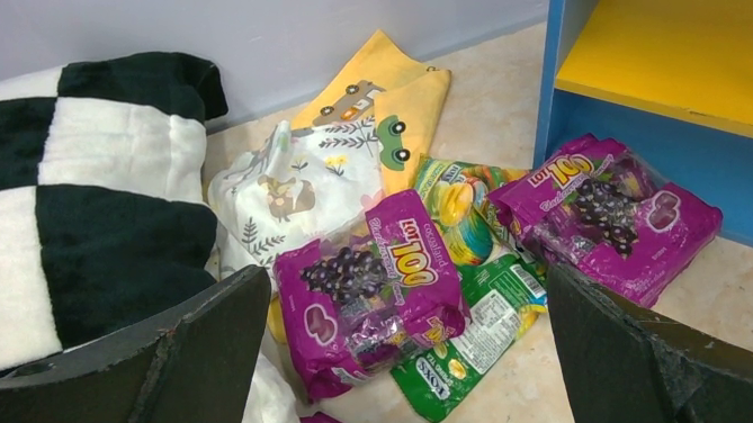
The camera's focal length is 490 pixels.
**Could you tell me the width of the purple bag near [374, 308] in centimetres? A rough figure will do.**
Close to 15 centimeters.

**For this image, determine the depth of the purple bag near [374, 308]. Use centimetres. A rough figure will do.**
Maybe 40 centimeters.

